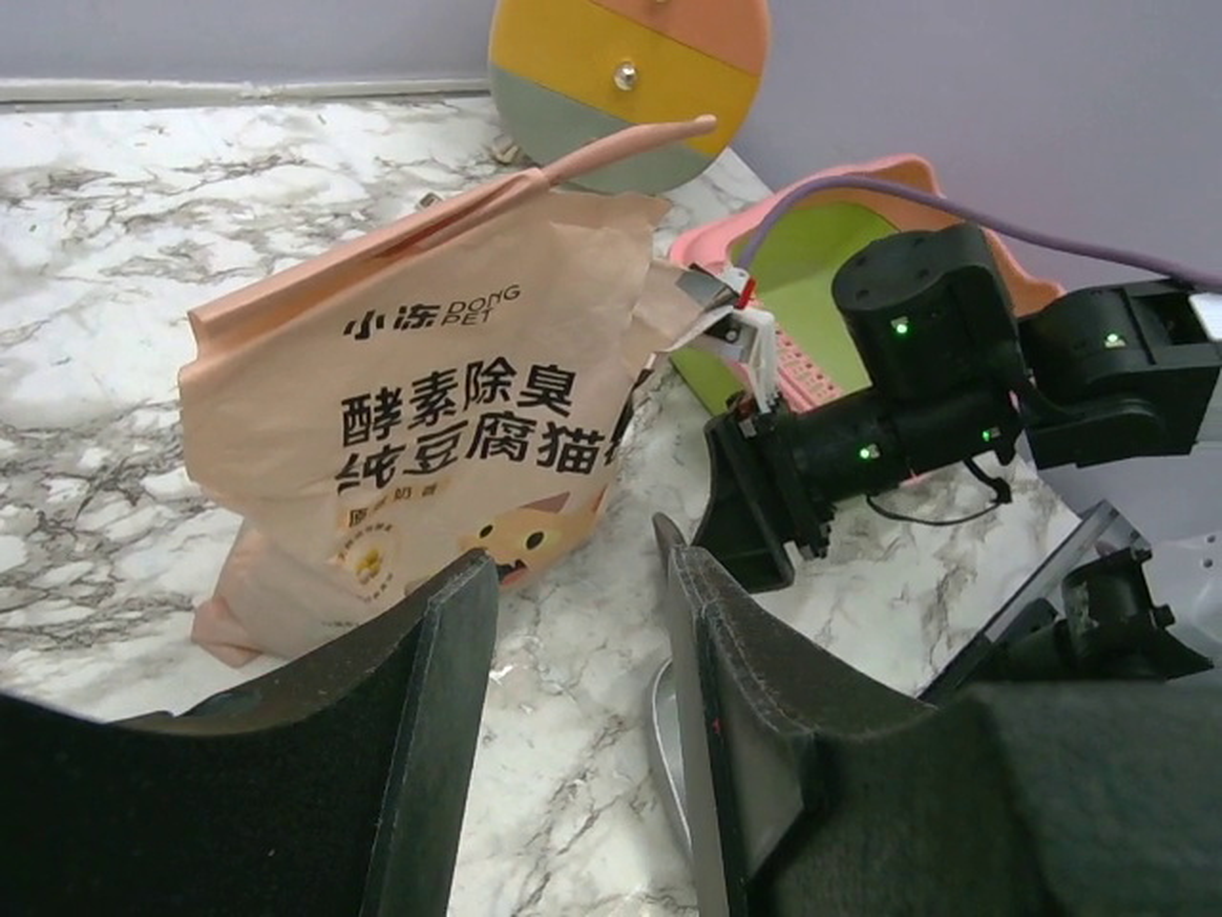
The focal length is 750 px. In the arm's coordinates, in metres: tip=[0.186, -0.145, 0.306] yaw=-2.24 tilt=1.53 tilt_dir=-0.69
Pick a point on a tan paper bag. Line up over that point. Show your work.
Tan paper bag: pixel (405, 402)
Where the gripper would land: (376, 844)
Gap right in the picture ≈ -0.036 m, ignoring height (the point only appears right of the landing spot because of the viewpoint)
Gap up in the picture ≈ 0.110 m
Picture right, in the arm's axes = (cos(yaw), sin(yaw)) = (cos(-2.24), sin(-2.24)) = (-0.620, -0.784)
Picture up, in the arm's axes = (-sin(yaw), cos(yaw)) = (0.784, -0.620)
Move = gap right × picture right + gap up × picture up = -0.036 × (-0.620, -0.784) + 0.110 × (0.784, -0.620) = (0.109, -0.040) m
New position = tip + move = (0.186, -0.145) + (0.109, -0.040) = (0.295, -0.185) m
Length of the move = √(0.109² + (-0.040)²) = 0.116 m
Lined up before the move (within 0.02 m)? 0.116 ≥ 0.02, so no
